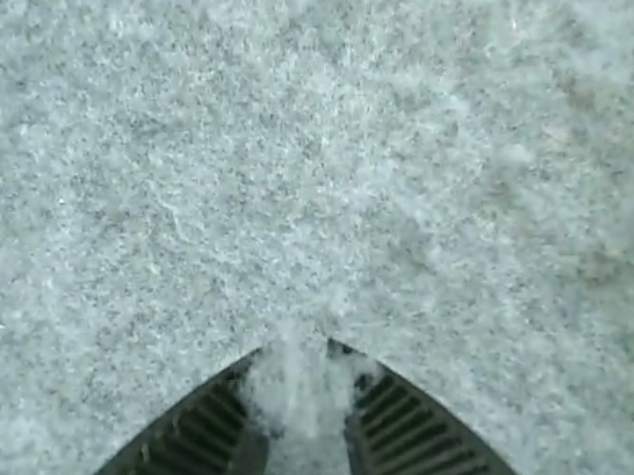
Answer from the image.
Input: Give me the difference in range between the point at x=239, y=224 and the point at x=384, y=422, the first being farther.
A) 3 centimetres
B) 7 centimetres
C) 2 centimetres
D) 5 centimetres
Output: A
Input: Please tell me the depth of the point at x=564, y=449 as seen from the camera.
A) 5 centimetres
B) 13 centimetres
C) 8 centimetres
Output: B
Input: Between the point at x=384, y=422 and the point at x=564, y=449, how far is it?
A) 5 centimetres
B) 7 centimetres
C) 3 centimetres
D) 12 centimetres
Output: A
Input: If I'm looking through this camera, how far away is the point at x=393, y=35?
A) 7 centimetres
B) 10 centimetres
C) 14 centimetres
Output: C
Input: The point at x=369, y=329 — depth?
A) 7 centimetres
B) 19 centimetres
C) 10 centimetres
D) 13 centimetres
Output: D
